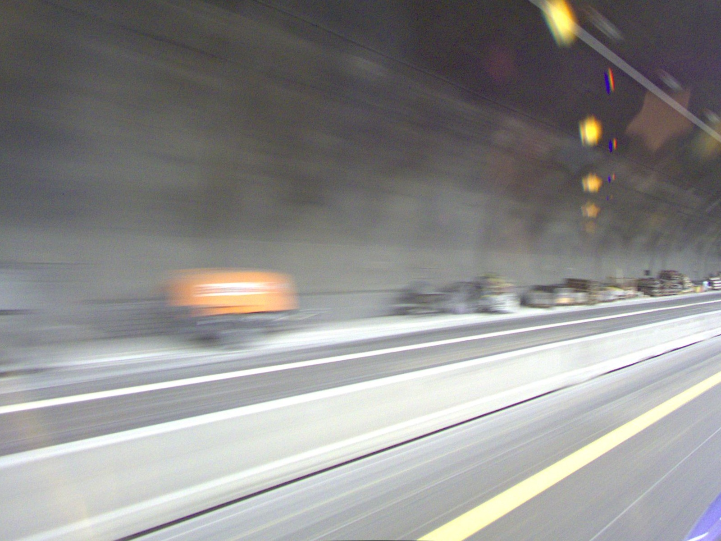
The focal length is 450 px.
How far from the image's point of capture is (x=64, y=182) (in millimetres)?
8443

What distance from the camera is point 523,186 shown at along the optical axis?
16.4 m

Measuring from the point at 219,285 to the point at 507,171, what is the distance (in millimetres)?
11165

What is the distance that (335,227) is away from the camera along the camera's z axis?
40.3ft

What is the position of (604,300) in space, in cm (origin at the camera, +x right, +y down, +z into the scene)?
(1089, 129, 1946)

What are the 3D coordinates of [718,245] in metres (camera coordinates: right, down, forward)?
(29.39, -1.97, 35.37)

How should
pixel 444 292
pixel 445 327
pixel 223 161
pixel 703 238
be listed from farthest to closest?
1. pixel 703 238
2. pixel 444 292
3. pixel 445 327
4. pixel 223 161

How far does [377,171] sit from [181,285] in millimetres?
6335

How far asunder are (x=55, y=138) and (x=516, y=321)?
11412mm

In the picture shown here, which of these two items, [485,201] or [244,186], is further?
[485,201]

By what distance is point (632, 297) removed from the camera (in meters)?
21.8

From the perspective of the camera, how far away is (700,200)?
87.5 ft

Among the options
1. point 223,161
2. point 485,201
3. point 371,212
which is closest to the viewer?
point 223,161

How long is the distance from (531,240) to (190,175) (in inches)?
544

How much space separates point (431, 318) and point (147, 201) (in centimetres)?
770

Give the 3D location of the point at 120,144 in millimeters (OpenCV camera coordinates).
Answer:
(-4575, -2324, 8719)

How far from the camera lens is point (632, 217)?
23223 millimetres

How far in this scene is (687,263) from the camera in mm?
31226

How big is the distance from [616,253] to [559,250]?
6035 millimetres

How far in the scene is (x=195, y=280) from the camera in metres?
7.84

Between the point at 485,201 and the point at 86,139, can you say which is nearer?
the point at 86,139

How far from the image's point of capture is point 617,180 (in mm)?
19704

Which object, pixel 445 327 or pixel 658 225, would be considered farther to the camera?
pixel 658 225
